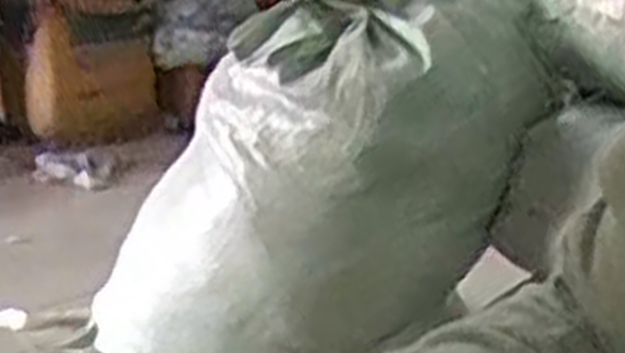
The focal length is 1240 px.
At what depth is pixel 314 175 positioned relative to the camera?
168.0 cm

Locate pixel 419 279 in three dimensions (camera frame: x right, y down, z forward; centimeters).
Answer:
(16.0, 15.3, 185.2)

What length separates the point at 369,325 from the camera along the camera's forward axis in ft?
6.110

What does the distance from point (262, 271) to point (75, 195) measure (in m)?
0.996

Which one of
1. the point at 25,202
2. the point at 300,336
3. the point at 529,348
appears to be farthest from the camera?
the point at 25,202

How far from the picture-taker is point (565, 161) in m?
1.865

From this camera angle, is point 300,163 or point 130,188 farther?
point 130,188

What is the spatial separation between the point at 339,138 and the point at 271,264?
0.230m

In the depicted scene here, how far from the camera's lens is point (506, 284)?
193.1 centimetres

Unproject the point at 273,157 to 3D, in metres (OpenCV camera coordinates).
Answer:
(-0.053, -0.026, 1.693)

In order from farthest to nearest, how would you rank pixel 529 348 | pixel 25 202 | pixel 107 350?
pixel 25 202
pixel 107 350
pixel 529 348

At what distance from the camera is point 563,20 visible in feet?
5.671

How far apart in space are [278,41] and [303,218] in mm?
243

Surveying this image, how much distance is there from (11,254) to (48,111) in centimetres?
47.5

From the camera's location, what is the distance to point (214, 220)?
1.954m

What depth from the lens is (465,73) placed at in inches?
65.96

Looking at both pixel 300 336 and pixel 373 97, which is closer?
pixel 373 97

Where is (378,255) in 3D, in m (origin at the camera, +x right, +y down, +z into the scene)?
(0.095, 0.114, 1.785)

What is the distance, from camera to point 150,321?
203.7cm

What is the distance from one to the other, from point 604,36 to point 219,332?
2.297 feet

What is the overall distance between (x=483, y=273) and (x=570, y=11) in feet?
1.411

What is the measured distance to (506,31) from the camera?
1.719 meters

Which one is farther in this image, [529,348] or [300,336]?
[300,336]
